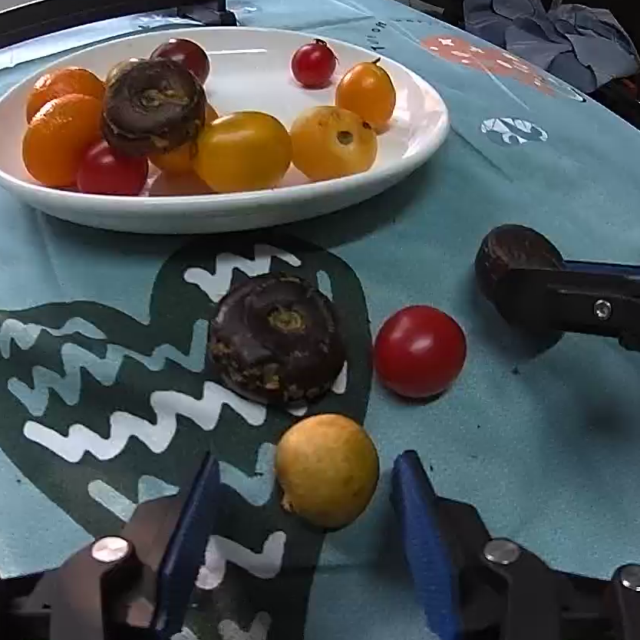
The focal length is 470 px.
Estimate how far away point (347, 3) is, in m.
0.48
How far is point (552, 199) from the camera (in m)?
0.23
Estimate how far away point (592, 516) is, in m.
0.12
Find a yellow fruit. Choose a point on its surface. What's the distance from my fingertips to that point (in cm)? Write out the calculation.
Where the fingertips would meet: pixel (303, 463), depth ~ 13.1 cm
Yellow fruit: pixel (326, 470), depth ~ 11.0 cm
Forward = object depth - fingertip depth = 11.0 - 13.1 = -2.1 cm
Right of the fingertips ~ 0.6 cm
Down from the fingertips ~ -0.4 cm
Distance = sqrt(forward**2 + right**2 + down**2) = sqrt((-2.1)**2 + 0.6**2 + (-0.4)**2) = 2.2 cm
